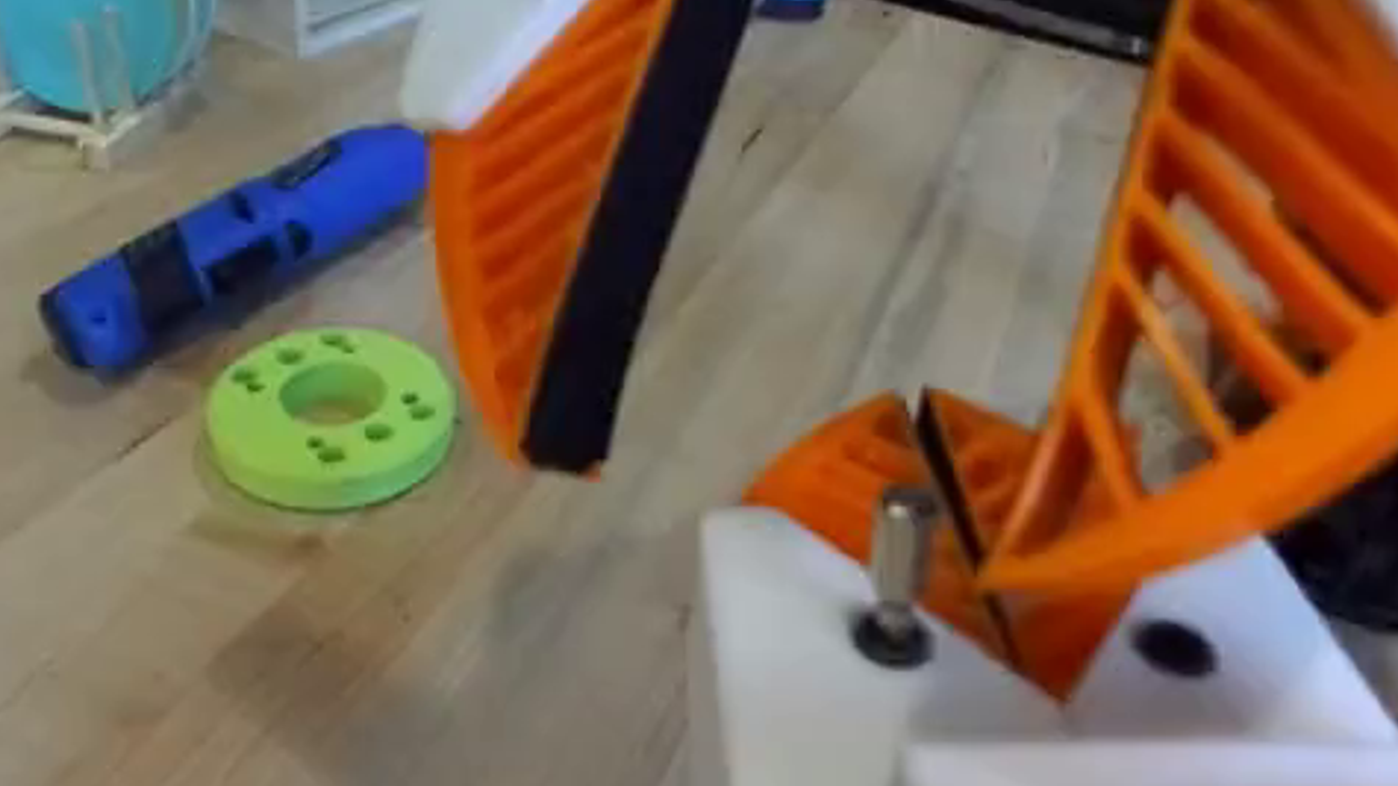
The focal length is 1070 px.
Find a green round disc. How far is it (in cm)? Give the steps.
Position in the image: (334, 401)
Opposite edges: (207, 419), (454, 419)
Size in the image = 454 − 207 = 247 px
Physical size ≈ 8.7 cm
Depth = focal length × physical size ÷ size in the image = 1070 × 8.7 ÷ 247 = 37.7 cm
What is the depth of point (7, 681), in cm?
31.2
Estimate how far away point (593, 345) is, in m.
0.17
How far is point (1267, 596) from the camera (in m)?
0.12
